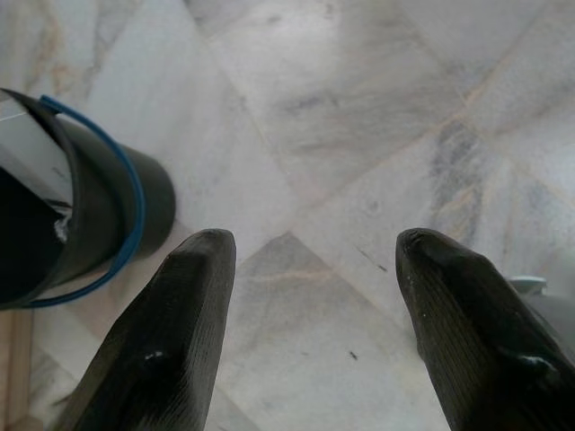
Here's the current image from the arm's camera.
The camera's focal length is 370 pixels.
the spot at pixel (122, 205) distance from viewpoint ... 53.3 cm
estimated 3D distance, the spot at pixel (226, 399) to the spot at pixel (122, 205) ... 43.4 cm
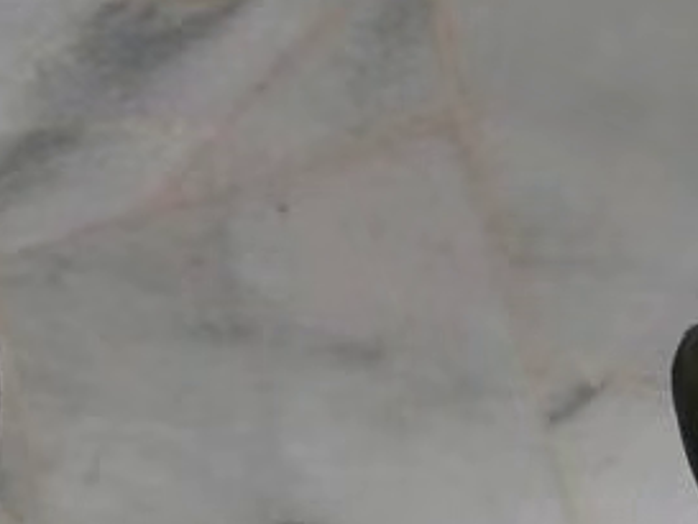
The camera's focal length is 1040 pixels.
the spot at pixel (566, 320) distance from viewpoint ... 66.7 cm
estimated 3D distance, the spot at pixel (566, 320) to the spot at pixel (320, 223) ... 16.2 cm
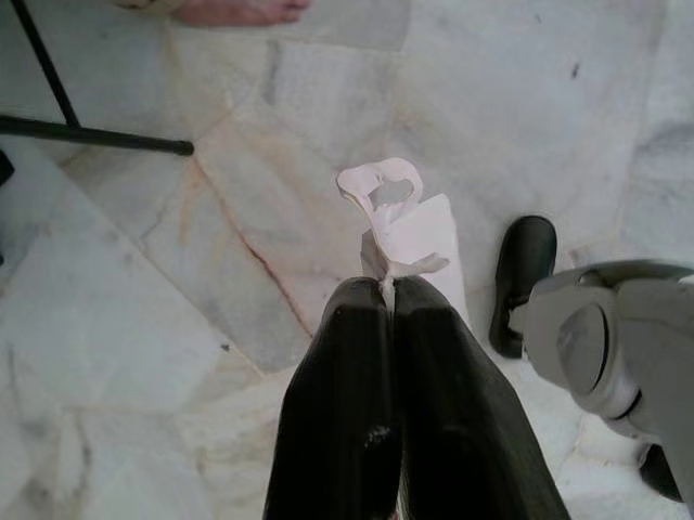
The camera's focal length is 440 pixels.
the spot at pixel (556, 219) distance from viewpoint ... 61.2 cm
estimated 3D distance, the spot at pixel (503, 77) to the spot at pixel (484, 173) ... 13.5 cm
